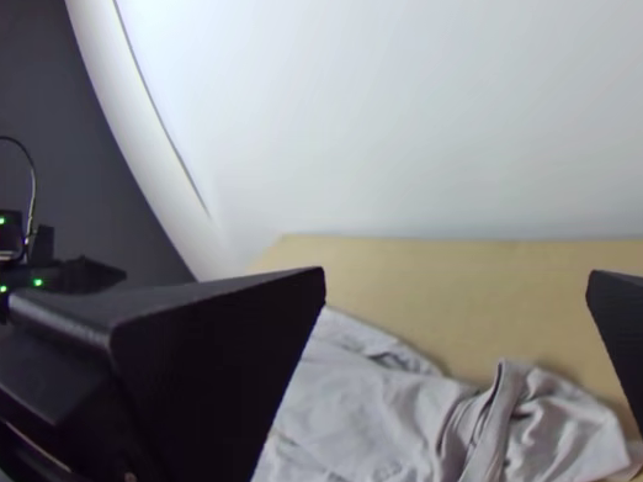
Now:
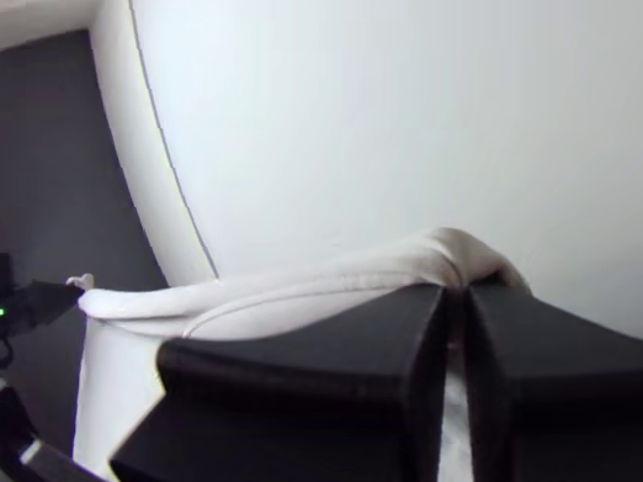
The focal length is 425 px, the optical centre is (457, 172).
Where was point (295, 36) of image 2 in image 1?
out of view
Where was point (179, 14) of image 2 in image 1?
out of view
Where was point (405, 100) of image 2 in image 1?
out of view
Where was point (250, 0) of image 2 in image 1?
out of view
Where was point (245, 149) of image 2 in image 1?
[214, 46]
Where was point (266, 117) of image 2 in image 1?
[234, 8]
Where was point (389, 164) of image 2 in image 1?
[361, 40]
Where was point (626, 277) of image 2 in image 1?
[620, 159]
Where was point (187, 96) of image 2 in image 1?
[156, 2]
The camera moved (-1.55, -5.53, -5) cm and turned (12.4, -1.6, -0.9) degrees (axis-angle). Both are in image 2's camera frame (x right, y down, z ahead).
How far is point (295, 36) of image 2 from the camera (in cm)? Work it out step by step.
In image 1: out of view, so can't triangulate
Depth by eye ≈ 72.4 cm
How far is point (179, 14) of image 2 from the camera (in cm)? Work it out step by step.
In image 1: out of view, so can't triangulate
Depth by eye ≈ 88.4 cm
